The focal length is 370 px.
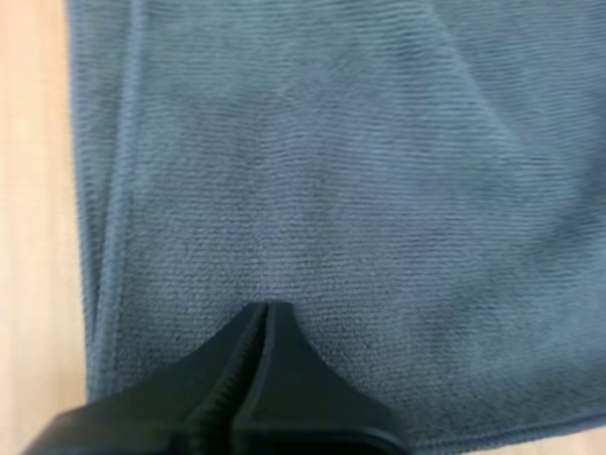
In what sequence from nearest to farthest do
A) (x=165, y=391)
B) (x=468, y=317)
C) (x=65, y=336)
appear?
1. (x=165, y=391)
2. (x=65, y=336)
3. (x=468, y=317)

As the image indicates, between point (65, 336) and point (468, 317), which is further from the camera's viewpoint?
point (468, 317)

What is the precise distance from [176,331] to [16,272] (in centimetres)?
5.3

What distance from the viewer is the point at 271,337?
97 millimetres

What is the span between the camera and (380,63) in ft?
0.48

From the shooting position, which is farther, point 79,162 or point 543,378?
point 543,378

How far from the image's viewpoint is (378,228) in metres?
0.14

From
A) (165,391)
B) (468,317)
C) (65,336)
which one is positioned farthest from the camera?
(468,317)

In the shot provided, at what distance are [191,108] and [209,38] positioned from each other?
0.089 ft

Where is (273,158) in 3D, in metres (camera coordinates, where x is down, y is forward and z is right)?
(-0.024, 0.134, -0.013)

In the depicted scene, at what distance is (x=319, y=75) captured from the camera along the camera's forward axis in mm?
142

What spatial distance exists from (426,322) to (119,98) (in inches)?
5.42

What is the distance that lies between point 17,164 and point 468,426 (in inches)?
7.07

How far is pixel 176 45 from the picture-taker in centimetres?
13.2

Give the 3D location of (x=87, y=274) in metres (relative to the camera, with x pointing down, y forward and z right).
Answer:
(0.016, 0.119, -0.072)

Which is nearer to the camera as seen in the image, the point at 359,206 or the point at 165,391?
the point at 165,391

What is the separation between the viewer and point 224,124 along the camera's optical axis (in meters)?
0.13

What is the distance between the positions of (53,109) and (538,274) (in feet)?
0.63

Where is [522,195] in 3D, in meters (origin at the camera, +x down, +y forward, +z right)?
(-0.012, 0.151, 0.088)

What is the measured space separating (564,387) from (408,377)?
65mm

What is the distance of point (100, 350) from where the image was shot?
114 millimetres

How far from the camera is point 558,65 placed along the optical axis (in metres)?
0.16

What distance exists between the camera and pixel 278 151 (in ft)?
0.44
